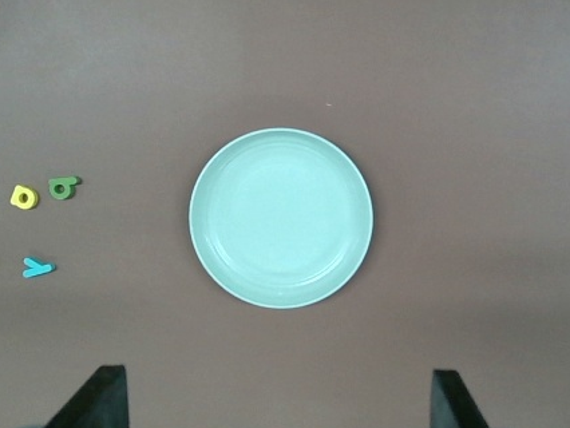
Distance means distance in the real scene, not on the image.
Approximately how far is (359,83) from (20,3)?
0.380 meters

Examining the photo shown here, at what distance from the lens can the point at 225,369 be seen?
0.624 meters

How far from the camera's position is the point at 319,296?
0.579 metres

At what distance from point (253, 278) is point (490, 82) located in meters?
0.341

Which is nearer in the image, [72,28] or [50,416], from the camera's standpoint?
[72,28]

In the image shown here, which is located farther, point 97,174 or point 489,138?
point 97,174

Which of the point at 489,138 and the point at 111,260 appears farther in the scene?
the point at 111,260

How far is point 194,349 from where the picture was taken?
0.623 metres

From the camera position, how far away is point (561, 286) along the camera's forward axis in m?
0.575

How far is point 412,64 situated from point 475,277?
0.820 ft

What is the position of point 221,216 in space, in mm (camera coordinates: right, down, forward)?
(-70, 2, 584)

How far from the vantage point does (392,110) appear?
55.8cm

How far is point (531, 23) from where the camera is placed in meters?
0.530

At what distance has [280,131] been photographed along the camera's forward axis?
550 millimetres

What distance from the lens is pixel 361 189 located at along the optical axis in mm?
552

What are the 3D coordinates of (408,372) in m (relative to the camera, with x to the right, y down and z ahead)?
(0.146, 0.186, 0.606)

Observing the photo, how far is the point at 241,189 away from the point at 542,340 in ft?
1.274

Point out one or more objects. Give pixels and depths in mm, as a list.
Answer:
- green plate [280,217]: 582 mm
